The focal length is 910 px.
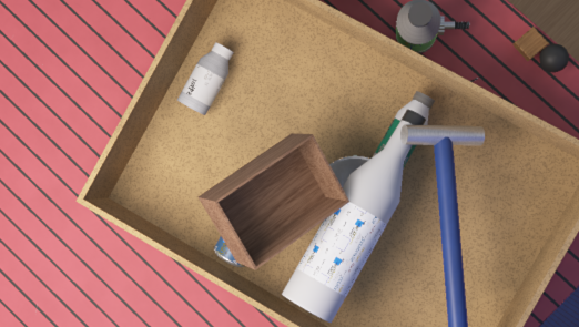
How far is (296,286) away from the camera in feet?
3.906

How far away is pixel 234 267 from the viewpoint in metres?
1.339

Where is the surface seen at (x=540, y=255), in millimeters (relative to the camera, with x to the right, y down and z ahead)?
(350, 128, 1277)

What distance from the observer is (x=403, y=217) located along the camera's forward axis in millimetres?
1316

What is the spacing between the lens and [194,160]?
1.349 metres

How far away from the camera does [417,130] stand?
47.33 inches

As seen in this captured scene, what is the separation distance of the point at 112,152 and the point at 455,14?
52.8cm

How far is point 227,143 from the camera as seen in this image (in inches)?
52.92

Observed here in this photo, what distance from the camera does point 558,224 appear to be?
1277mm

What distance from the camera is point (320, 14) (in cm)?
128.7

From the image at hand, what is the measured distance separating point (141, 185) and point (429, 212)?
428 mm

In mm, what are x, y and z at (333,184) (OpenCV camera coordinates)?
(58, 28, 1196)
